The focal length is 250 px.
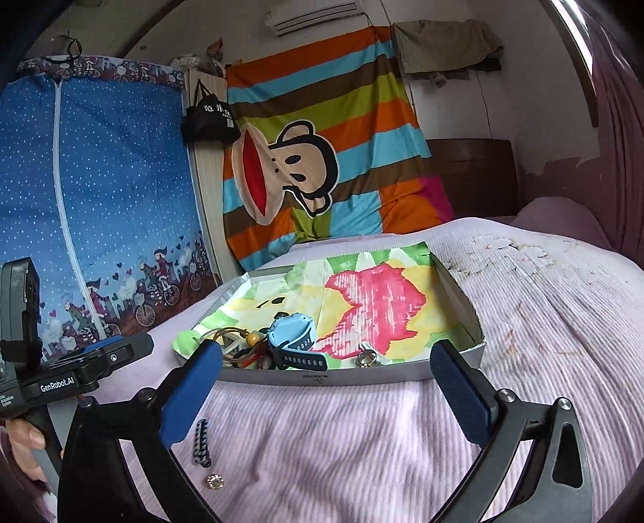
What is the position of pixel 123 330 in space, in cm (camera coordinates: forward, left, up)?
(70.7, 77.7, -23.1)

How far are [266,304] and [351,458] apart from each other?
11.58 inches

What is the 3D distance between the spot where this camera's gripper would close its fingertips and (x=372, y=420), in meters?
0.102

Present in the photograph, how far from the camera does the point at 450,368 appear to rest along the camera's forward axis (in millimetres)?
84

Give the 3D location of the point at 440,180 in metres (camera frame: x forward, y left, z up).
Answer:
(1.348, -0.727, 0.567)

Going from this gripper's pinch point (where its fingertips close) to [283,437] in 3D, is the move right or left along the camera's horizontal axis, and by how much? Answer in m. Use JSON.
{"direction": "left", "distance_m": 0.036}

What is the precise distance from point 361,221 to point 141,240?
1054 mm

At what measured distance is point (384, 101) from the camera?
1271mm

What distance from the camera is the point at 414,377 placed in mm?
206

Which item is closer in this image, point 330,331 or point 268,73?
point 330,331

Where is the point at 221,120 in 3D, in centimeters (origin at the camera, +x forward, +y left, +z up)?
(112.0, 57.3, 84.7)

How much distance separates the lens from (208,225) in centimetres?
133.4

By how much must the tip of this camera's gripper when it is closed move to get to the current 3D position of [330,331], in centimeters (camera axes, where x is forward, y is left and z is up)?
(18.2, -0.8, -4.0)

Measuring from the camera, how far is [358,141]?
4.535 feet

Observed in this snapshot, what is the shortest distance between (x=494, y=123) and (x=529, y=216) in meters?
0.873

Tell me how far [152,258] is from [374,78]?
1685 millimetres

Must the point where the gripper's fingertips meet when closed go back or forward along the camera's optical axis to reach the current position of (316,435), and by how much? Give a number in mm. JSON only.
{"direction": "forward", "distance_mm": 42}

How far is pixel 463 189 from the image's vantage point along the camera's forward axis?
1353 mm

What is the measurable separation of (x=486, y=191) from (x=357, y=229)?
951 mm

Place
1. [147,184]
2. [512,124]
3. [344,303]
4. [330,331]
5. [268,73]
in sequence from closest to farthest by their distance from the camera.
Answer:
1. [330,331]
2. [344,303]
3. [147,184]
4. [512,124]
5. [268,73]

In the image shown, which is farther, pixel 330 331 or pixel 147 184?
pixel 147 184

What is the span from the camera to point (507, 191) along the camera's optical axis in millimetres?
1254

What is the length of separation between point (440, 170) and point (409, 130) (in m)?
0.328

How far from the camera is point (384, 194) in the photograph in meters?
1.302

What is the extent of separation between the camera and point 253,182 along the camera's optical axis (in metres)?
1.400

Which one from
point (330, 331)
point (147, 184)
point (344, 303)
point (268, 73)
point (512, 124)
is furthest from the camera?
point (268, 73)

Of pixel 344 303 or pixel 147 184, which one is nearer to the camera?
pixel 344 303
